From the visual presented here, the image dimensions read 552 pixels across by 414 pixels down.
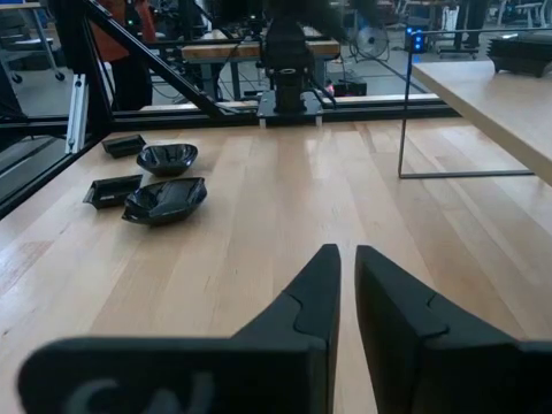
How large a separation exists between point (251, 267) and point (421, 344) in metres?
0.319

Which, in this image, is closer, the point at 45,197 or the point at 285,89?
the point at 45,197

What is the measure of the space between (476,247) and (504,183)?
167 mm

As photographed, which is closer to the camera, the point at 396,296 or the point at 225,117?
the point at 396,296

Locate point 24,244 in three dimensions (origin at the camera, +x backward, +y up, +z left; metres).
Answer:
(-0.444, -0.042, 0.280)

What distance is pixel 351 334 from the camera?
0.932 ft

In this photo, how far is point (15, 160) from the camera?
0.654m

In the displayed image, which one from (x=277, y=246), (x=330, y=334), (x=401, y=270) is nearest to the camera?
(x=330, y=334)

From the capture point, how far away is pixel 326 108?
75.2cm

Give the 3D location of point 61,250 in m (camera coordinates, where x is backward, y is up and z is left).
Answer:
(-0.425, -0.047, 0.231)

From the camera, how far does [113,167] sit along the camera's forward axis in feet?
2.024

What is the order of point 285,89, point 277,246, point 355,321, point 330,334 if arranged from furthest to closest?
1. point 285,89
2. point 277,246
3. point 355,321
4. point 330,334

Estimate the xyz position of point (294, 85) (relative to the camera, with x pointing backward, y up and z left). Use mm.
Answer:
(-695, 226, -37)

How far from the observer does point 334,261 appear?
91mm

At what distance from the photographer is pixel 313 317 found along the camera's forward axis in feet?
0.213

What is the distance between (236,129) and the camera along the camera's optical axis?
2.437 ft

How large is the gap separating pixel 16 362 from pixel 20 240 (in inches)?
7.75

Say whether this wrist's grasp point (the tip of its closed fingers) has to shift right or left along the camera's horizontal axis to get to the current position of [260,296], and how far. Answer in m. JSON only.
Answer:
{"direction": "left", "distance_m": 0.034}

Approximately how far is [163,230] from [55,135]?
449 millimetres

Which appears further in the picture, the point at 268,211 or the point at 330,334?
the point at 268,211

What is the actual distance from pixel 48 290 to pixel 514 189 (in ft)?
1.779

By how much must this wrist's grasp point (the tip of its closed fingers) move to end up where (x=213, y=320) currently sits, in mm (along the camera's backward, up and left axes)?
(-207, -74, 72)

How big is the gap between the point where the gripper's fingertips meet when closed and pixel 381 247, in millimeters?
288

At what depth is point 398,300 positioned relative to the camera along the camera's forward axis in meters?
0.071

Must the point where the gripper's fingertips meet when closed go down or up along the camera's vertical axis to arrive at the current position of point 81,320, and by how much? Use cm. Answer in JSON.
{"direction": "down", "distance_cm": 7.6}

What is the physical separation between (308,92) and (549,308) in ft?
2.052

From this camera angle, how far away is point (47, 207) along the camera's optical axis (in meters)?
0.518
